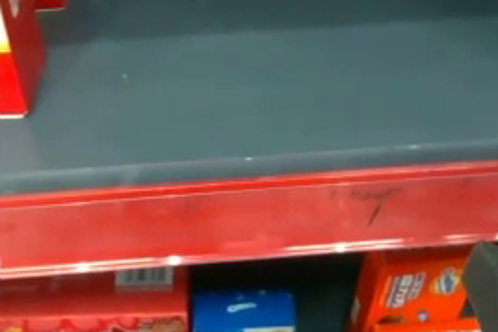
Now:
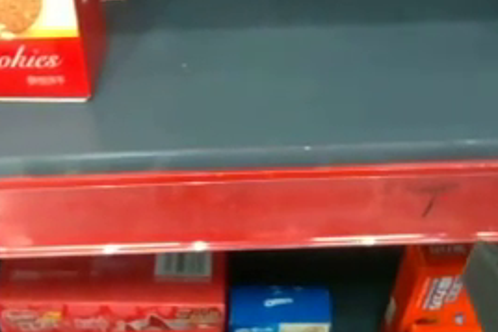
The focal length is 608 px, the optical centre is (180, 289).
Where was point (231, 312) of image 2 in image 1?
[194, 320]
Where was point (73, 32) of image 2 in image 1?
[4, 47]
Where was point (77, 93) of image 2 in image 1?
[13, 110]
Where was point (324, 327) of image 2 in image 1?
[288, 330]
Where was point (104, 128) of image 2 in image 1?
[46, 145]
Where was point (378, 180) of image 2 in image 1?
[322, 189]
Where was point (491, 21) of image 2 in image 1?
[433, 21]
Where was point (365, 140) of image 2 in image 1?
[308, 148]
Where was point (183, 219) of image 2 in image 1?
[126, 236]
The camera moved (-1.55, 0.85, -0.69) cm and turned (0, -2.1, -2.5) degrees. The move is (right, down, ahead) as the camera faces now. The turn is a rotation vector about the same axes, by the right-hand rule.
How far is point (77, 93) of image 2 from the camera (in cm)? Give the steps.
Same point in image 1: (13, 110)
Lens distortion: small
Corrected for the turn = (13, 110) rotated by (0, 2.1, 2.5) degrees = (45, 105)
Shift in x = 45 - 77 = -32 px
Pixels from centre = 45 - 180 = -135 px
Depth = (focal length * move right - pixels from centre * move ahead) / shift = (608 * (-1.55) - (-135) * (-0.69)) / (-32) = (-942.4 - 93.15) / (-32) = -1035.55 / (-32) = 32.4 cm
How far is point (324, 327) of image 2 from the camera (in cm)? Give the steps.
Same point in image 1: (288, 330)
Lens distortion: small
Corrected for the turn = (288, 330) rotated by (0, 2.1, 2.5) degrees = (309, 335)
Shift in x = 309 - 324 = -15 px
Pixels from centre = 309 - 180 = 129 px
Depth = (focal length * move right - pixels from centre * move ahead) / shift = (608 * (-1.55) - 129 * (-0.69)) / (-15) = (-942.4 - (-89.01)) / (-15) = -853.39 / (-15) = 56.9 cm
